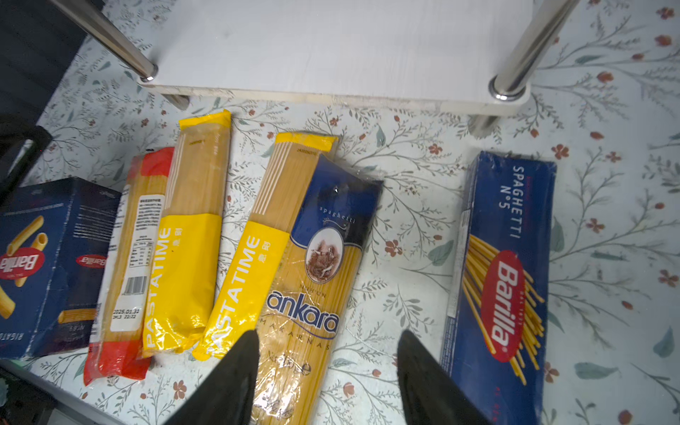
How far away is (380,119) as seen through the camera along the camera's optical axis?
1.056 feet

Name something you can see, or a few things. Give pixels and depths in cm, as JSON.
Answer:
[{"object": "spaghetti box", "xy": [504, 275], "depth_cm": 20.4}, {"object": "ankara bag", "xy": [312, 265], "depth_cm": 25.0}]

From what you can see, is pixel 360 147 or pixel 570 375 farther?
pixel 360 147

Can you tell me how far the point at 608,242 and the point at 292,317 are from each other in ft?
1.03

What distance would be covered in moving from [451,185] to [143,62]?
0.44 metres

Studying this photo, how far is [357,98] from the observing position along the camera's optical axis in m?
0.27

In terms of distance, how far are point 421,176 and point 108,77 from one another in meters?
0.63

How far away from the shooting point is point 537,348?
0.627 feet

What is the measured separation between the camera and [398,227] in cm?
27.6

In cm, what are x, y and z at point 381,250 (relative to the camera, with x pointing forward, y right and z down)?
(27.3, 6.1, 4.6)

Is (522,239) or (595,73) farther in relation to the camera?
(595,73)

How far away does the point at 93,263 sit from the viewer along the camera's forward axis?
12.01 inches

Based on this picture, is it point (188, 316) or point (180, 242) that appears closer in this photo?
point (188, 316)

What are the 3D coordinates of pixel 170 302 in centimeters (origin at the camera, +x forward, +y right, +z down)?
(27.2, -17.9, 10.2)

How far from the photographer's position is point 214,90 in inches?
12.53

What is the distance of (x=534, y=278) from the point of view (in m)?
0.20

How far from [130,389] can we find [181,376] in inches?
2.79

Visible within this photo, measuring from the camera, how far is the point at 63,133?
46.2 centimetres
